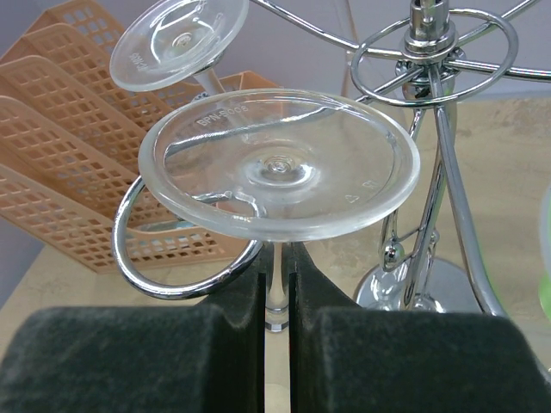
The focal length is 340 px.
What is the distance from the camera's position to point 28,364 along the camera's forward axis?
3.2 cm

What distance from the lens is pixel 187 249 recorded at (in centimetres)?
47.2

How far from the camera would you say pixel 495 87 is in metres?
0.521

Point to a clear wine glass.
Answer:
[280, 163]

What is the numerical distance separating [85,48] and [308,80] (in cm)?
35.9

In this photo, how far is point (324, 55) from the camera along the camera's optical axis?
566 mm

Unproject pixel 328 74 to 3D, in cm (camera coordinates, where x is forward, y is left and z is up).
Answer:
(59.4, -8.3, 24.1)

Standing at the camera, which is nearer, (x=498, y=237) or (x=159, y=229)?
(x=498, y=237)

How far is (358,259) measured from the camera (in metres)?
0.431

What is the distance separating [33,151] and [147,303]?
252 millimetres

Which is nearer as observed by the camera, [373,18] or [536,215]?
[536,215]

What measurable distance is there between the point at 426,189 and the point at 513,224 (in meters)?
0.109

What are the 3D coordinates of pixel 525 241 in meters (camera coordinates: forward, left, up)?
(0.384, -0.281, -0.035)

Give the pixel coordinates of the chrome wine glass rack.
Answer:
[435,43]

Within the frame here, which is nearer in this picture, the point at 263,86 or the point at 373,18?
the point at 373,18

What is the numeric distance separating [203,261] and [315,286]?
428mm

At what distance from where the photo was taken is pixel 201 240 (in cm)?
45.0

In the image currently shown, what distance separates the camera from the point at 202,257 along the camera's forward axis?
1.600 feet

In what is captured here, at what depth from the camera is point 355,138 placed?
0.151m
